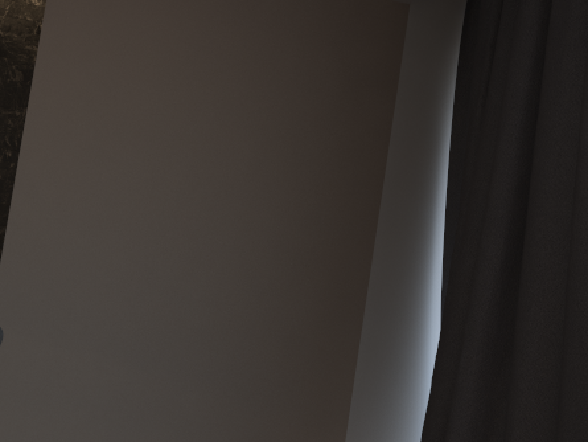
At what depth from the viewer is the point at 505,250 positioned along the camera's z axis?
3482mm

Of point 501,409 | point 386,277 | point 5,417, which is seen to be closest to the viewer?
point 501,409

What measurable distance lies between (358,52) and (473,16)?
1.58 ft

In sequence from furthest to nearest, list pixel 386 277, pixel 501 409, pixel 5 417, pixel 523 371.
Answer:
pixel 386 277 > pixel 5 417 > pixel 501 409 > pixel 523 371

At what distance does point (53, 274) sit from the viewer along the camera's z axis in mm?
4228

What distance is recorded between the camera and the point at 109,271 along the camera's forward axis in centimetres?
426

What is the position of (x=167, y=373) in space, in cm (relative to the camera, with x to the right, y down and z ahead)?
(-46, 56, 424)

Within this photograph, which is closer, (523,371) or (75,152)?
(523,371)

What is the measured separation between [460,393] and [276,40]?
169cm

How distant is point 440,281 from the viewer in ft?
14.5

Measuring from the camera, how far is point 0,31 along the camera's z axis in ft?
17.5

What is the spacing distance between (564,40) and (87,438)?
2.15 metres

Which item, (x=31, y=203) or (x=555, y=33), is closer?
(x=555, y=33)

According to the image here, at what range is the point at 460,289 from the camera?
3.73 metres

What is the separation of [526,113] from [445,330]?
0.73m

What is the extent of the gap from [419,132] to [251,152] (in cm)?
65

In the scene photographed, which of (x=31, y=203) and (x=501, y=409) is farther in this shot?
(x=31, y=203)

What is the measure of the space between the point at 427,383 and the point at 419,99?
109cm

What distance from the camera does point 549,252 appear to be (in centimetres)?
324

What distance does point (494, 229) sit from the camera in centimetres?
350

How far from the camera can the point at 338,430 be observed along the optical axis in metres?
4.30

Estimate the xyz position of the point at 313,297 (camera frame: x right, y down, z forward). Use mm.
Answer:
(76, 287, 4353)

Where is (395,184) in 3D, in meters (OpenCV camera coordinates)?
(0.39, -0.14, 4.46)
